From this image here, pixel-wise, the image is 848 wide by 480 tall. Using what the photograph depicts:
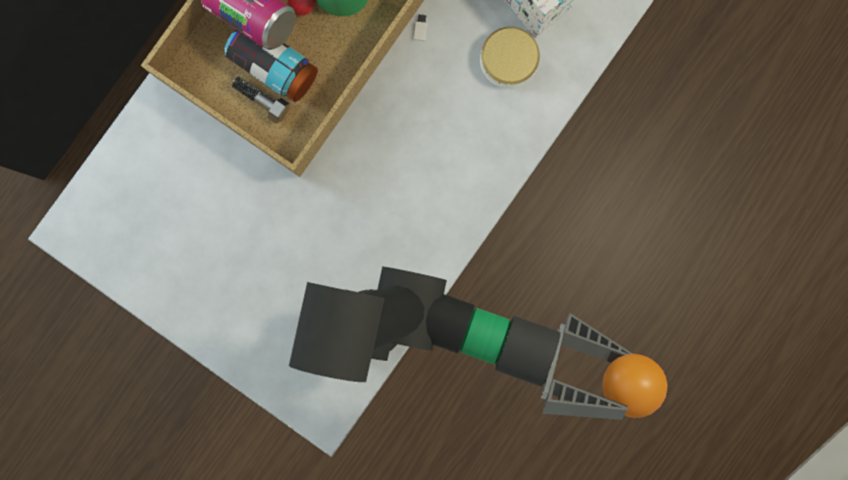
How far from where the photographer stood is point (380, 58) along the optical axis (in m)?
1.508

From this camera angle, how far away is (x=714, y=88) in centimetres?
235.2

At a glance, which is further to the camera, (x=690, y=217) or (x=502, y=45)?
(x=690, y=217)

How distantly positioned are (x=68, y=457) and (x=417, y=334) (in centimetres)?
146.0

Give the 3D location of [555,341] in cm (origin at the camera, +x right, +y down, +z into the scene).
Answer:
(14.2, 10.9, 112.2)

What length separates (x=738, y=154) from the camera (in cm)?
234.3

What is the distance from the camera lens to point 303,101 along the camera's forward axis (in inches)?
59.91

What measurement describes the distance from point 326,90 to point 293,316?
1.092 ft

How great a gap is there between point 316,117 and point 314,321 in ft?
2.087

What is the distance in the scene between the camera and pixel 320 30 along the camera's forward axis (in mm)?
1528

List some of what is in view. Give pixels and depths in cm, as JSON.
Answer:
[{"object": "plug", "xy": [420, 28], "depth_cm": 152.4}, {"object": "can", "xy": [509, 57], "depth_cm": 149.4}]

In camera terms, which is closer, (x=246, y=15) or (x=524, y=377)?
(x=524, y=377)

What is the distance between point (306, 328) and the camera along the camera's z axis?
94.4cm

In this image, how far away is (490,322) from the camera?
3.708ft

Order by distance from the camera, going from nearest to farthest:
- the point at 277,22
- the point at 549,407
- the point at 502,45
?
the point at 549,407, the point at 277,22, the point at 502,45

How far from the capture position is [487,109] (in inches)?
60.02

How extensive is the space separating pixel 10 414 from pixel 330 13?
131.5 cm

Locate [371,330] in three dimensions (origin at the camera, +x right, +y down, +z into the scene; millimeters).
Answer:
(-48, 83, 952)
